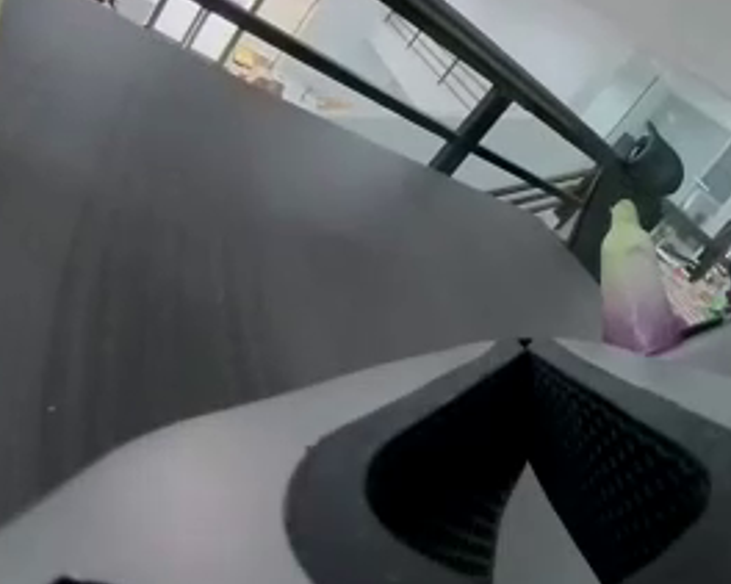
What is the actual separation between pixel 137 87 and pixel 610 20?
4.837 metres

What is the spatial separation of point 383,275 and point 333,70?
0.491 m

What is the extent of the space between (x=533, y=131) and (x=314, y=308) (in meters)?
3.223

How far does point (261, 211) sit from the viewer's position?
1.388 ft

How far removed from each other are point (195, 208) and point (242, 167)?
100mm

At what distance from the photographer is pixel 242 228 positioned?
0.392m

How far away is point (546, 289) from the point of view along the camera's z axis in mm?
690

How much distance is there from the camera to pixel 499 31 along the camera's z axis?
4769mm

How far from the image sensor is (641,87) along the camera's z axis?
4.177 m

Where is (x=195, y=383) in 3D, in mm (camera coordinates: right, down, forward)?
(-102, 57, 275)

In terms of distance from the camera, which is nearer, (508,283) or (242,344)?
(242,344)

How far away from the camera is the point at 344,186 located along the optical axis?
554mm

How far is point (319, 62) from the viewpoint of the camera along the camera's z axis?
72.2 cm

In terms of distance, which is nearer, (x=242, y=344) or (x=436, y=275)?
(x=242, y=344)

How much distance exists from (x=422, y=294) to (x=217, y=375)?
251mm

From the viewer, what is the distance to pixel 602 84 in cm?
364.9

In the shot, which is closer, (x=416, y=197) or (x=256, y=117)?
(x=256, y=117)

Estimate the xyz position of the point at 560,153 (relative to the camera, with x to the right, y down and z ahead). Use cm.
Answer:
(165.0, -114.1, 320.6)

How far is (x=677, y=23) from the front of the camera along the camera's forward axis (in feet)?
8.846

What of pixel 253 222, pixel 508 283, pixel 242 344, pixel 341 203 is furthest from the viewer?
pixel 508 283

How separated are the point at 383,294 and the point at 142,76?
0.354 m

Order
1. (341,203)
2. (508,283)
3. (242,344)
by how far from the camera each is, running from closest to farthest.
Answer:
(242,344)
(341,203)
(508,283)

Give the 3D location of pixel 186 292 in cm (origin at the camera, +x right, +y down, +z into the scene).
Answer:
(-12.5, 0.4, 31.5)
